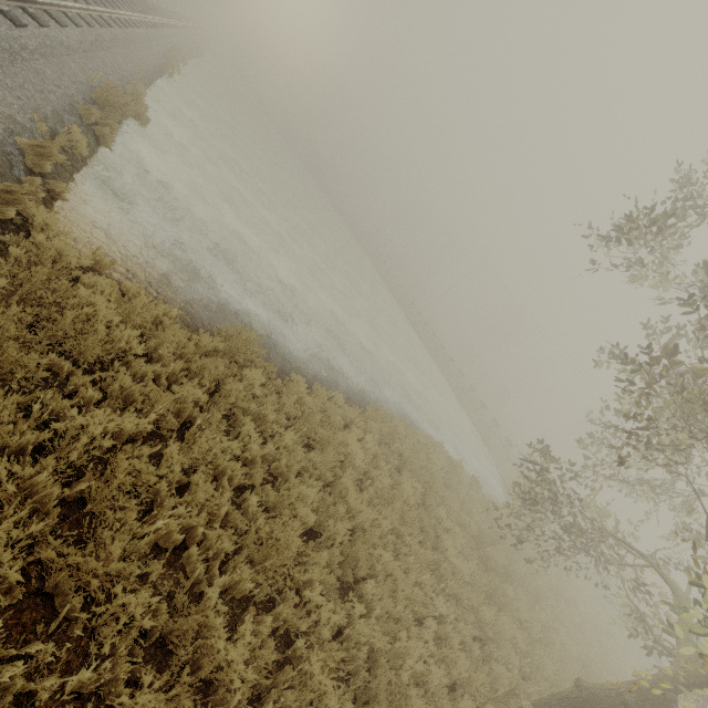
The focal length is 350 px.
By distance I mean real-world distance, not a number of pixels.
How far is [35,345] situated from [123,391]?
1.04 m

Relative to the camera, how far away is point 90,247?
238 inches

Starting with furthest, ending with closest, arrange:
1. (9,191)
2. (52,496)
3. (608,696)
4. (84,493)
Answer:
(608,696) > (9,191) > (84,493) > (52,496)

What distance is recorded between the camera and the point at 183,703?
9.06ft

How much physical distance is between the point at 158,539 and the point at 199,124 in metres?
24.0

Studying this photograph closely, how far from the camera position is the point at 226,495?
4.56 m

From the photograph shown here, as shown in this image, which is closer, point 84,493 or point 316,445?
point 84,493

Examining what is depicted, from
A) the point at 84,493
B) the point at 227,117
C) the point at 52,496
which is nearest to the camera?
the point at 52,496

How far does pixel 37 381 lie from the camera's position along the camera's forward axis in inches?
147

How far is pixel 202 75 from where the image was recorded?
3481 cm

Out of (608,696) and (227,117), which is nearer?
(608,696)

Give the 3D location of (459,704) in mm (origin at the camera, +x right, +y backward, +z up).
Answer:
(1703, -5707, -5645)

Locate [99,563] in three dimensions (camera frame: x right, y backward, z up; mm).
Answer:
(-2030, -2818, -1669)

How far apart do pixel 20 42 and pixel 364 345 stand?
13547 mm

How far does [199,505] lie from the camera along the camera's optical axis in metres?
4.12

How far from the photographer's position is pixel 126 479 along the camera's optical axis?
11.4 feet

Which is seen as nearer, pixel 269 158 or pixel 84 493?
pixel 84 493

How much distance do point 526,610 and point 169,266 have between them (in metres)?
13.2

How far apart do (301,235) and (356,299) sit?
556 cm

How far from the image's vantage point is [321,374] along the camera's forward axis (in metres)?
10.4

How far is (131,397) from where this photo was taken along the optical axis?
4602mm
